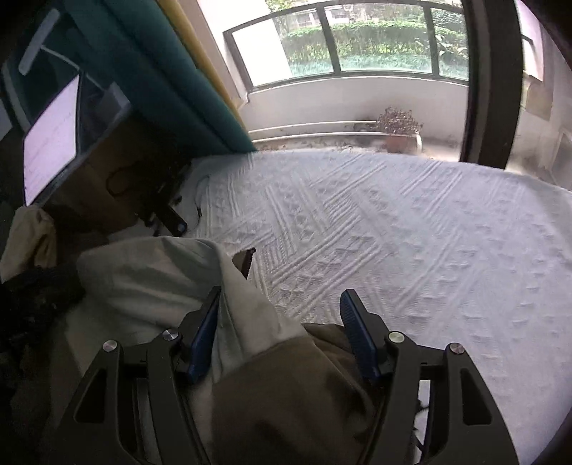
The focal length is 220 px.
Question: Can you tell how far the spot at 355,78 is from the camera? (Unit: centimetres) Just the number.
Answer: 111.8

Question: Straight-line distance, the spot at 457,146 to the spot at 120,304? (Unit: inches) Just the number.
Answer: 72.2

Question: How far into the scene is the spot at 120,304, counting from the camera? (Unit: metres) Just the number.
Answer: 0.115

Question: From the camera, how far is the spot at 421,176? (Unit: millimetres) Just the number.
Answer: 164

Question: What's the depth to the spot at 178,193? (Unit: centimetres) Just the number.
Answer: 25.6

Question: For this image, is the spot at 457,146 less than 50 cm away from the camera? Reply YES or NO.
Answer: NO

